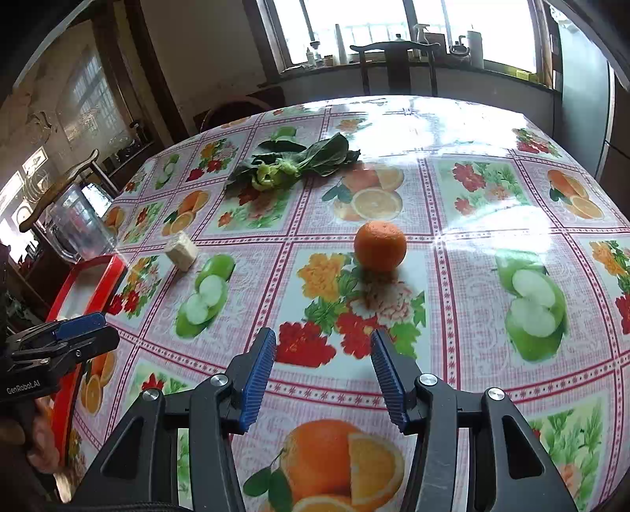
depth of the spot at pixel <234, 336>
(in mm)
159 mm
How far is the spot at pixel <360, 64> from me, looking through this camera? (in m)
0.940 m
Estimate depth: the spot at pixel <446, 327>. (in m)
0.129 m
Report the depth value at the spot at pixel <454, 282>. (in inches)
5.7 in
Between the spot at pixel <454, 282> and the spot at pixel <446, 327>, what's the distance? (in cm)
3.5 cm
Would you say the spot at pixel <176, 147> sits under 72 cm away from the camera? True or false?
true
